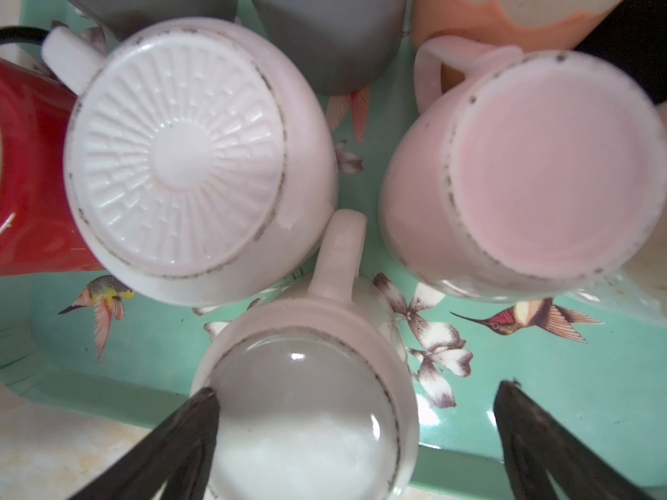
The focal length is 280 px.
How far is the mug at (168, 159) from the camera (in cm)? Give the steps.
Real size ≈ 9.0 cm
Opposite edges: (65, 178), (329, 132)
Size in the image = sqrt((329 - 65)^2 + (178 - 132)^2) = 268 px
Distance = focal length * real size / size in the image = 280 * 9.0 / 268 = 9.4 cm
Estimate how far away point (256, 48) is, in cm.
9.3
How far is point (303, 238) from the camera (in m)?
0.10
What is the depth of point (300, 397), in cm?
9.2
